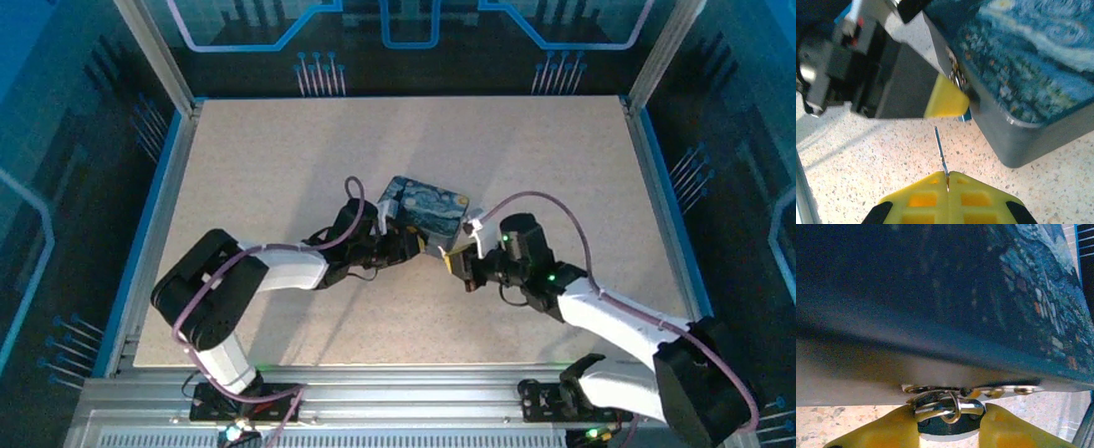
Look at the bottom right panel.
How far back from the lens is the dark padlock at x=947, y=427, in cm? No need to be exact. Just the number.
8
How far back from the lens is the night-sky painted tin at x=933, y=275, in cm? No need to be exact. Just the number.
4
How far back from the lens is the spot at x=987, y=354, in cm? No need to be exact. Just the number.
5
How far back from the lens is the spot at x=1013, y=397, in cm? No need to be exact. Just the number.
26
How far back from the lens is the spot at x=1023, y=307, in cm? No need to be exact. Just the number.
7
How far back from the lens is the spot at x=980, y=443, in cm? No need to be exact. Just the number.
7
